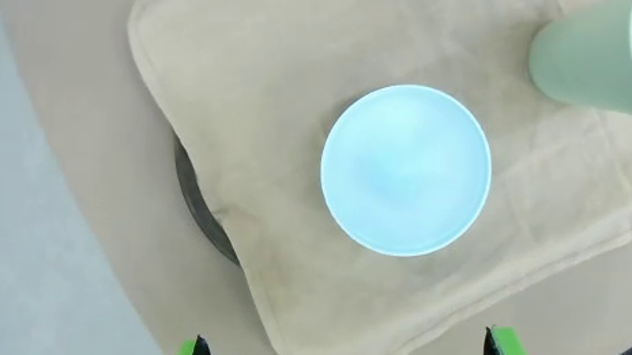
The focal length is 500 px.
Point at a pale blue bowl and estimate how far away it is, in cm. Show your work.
Pixel: (405, 170)
Opposite edges: (320, 170), (491, 170)
Apparent size = 491 - 320 = 171 px
Real size ≈ 12.5 cm
Depth = focal length · real size / apparent size = 500 · 12.5 / 171 = 36.5 cm
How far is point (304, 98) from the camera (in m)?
0.358
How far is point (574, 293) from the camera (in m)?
0.422
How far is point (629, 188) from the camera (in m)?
0.387
